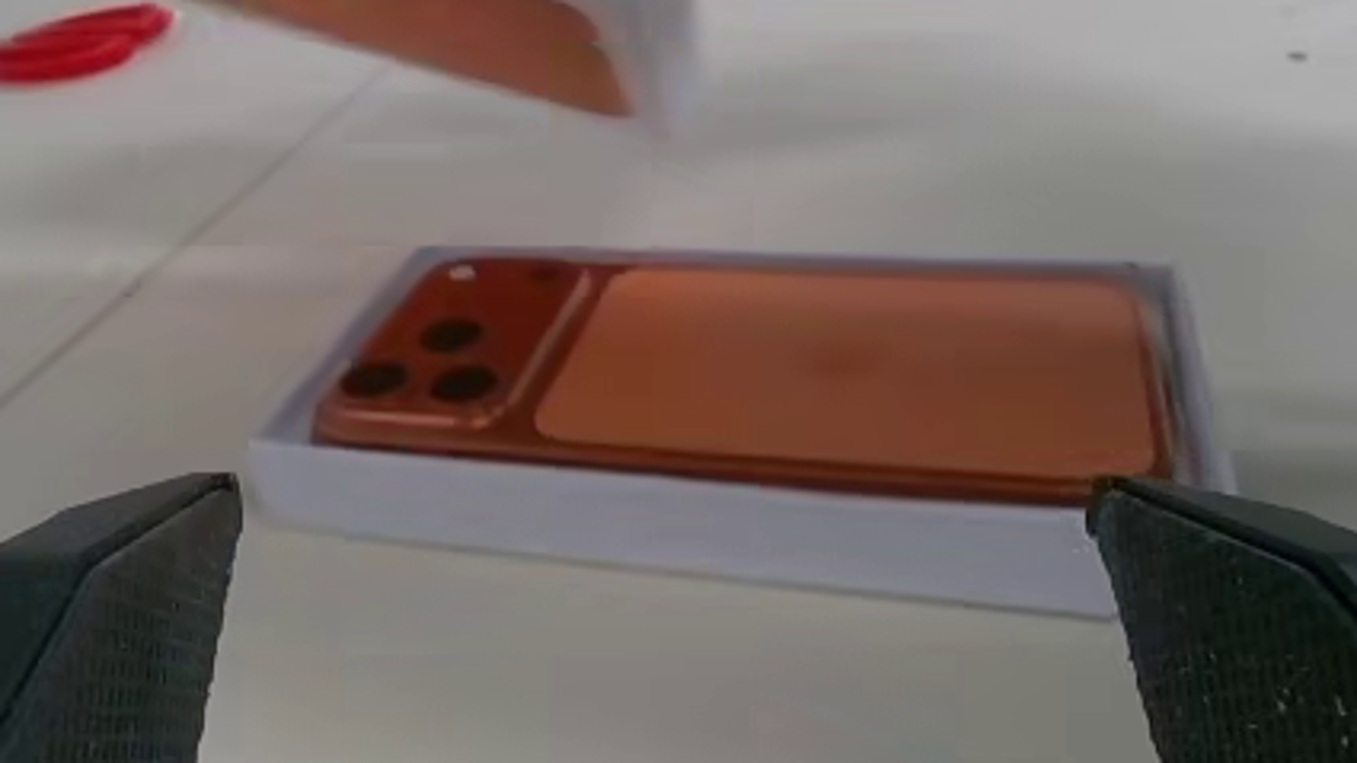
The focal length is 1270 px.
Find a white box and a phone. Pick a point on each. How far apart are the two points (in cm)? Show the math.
White box: pixel (927, 550), depth ≈ 21.3 cm
Phone: pixel (902, 381), depth ≈ 23.8 cm
Difference in the image plane ≈ 2.9 cm
Depth difference = 23.8 − 21.3 = 2.5 cm
Distance = √(difference in the image plane² + depth difference²) = √(2.9² + 2.5²) = 3.8 cm
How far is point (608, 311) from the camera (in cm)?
27.5
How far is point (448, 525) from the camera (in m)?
0.245
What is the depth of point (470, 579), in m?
0.236
